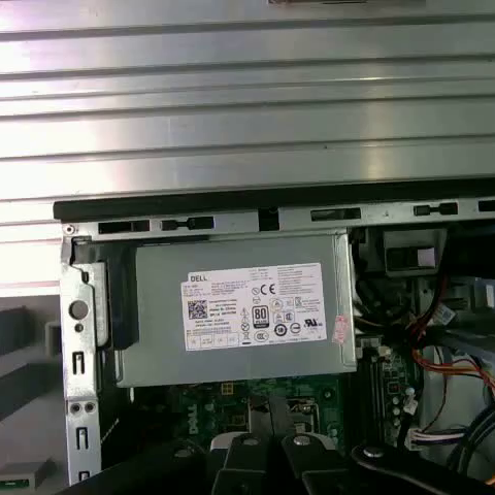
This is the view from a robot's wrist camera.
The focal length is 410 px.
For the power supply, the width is 0.075 meters.
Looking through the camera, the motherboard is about 0.357 meters away.
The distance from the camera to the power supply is 0.223 meters.
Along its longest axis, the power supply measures 0.116 meters.
